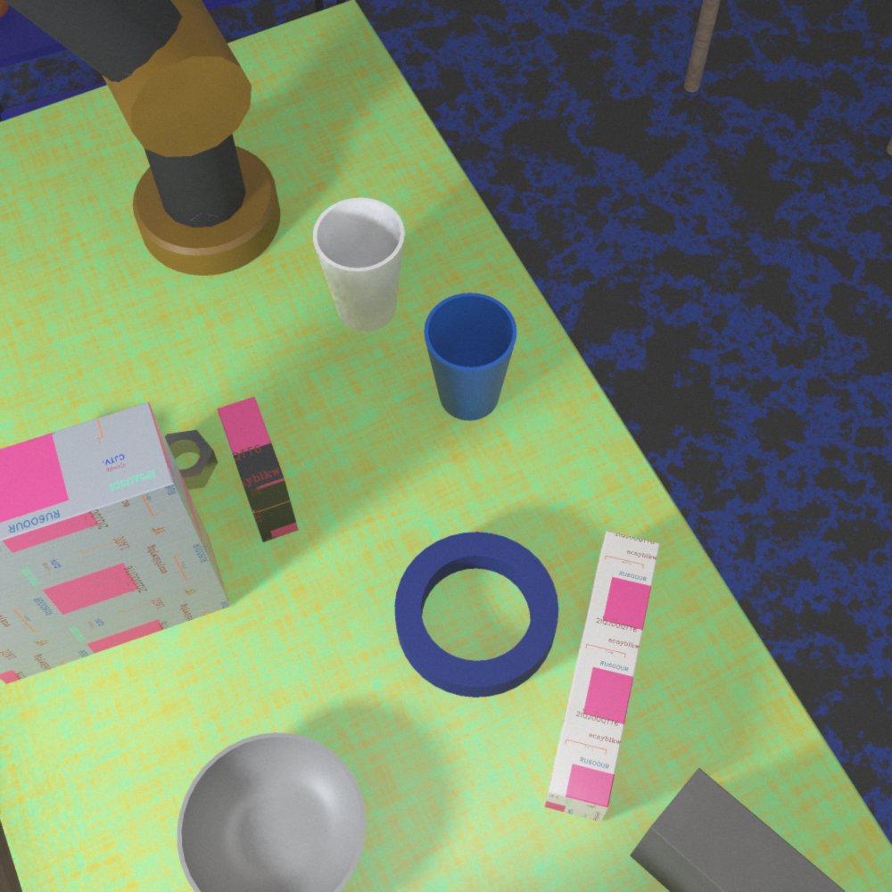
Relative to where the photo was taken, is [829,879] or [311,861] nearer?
[829,879]

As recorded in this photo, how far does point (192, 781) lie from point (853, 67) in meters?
1.97

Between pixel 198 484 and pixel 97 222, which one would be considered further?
pixel 97 222

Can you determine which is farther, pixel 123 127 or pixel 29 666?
pixel 123 127

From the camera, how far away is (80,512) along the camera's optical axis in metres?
0.68

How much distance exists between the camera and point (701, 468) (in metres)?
1.90

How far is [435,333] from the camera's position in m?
0.89

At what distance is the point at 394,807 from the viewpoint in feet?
2.63

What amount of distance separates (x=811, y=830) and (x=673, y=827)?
0.469 feet

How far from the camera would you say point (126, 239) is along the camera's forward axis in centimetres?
101.9

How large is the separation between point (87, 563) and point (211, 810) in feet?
0.60

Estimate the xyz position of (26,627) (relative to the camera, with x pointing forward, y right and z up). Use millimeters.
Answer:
(779, -266, -115)

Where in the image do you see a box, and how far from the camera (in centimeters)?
(259, 468), 82.0 centimeters

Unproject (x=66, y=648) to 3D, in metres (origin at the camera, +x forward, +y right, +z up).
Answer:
(0.827, -0.256, -0.136)

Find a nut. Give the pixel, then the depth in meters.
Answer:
(196, 446), 0.911 meters

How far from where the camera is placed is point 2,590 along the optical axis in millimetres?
727

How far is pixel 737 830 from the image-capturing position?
2.300ft

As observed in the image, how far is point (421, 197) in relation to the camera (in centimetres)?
103.8

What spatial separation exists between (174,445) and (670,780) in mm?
425
